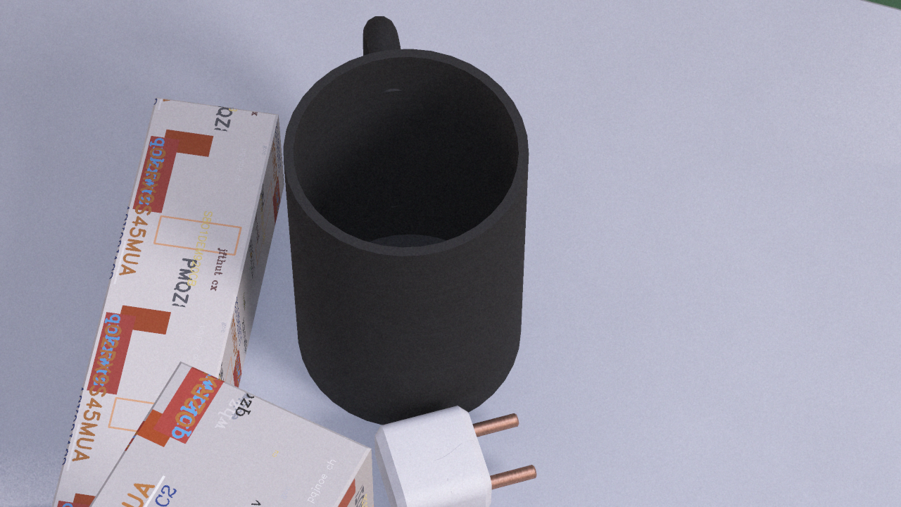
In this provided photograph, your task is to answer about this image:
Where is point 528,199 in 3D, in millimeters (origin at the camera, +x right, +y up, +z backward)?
(26, 18, -1055)

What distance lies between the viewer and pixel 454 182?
1.009 metres

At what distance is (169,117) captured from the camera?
1019 mm

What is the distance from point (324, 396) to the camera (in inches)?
40.06

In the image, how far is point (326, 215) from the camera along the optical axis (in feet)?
3.308

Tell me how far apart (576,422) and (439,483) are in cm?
6.0

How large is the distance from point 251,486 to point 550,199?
0.266 meters

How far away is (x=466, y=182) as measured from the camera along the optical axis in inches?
39.59

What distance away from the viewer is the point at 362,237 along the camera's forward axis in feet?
3.406

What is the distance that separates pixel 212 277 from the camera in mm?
988

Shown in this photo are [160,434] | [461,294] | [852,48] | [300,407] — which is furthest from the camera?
[852,48]

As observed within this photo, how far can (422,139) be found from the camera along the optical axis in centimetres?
99.3

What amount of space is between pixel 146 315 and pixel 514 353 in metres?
0.122

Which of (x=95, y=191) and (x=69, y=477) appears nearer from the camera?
(x=69, y=477)

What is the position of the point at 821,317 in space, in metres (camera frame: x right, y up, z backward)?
(0.121, -0.021, -1.033)

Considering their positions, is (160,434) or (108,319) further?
(108,319)

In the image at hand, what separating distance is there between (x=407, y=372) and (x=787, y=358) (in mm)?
130
